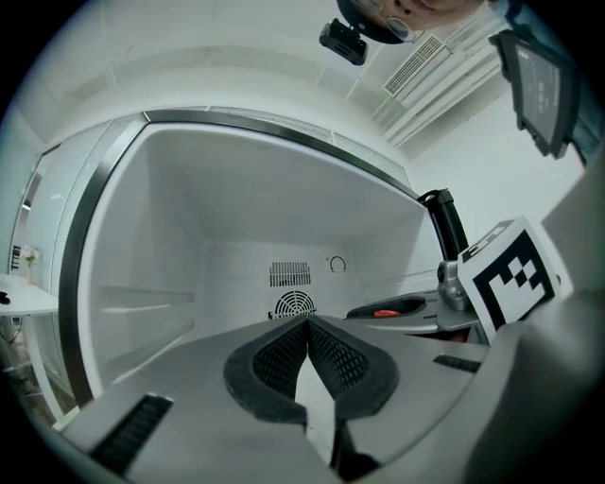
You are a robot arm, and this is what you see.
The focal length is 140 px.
For this image, is pixel 221,146 less than 30 mm away from the camera? No.
Next, the distance between pixel 264,233 and pixel 216,293. Use a full sentence. distance from pixel 264,233 to pixel 216,293 is roughly 131 mm
How far back from the lens is pixel 333,166? Use a full sentence. Along the camera's viewing axis, pixel 333,166 is 120 mm out.
What depth would a depth sensor at the camera report for pixel 264,233? Use a full sentence. The depth of pixel 264,233 is 233 mm.
How far is pixel 271,235 from me, looking through this camera? Use a full sentence. The estimated depth of pixel 271,235 from the camera is 244 mm.
how much further is pixel 216,293 than pixel 311,210 from the cam
Use a full sentence. Relative to pixel 311,210, pixel 216,293 is further back by 30 mm.
Compute the depth of pixel 374,121 in camera coordinates. Use a full sentence. The range from the camera to pixel 374,121 is 1546 mm.
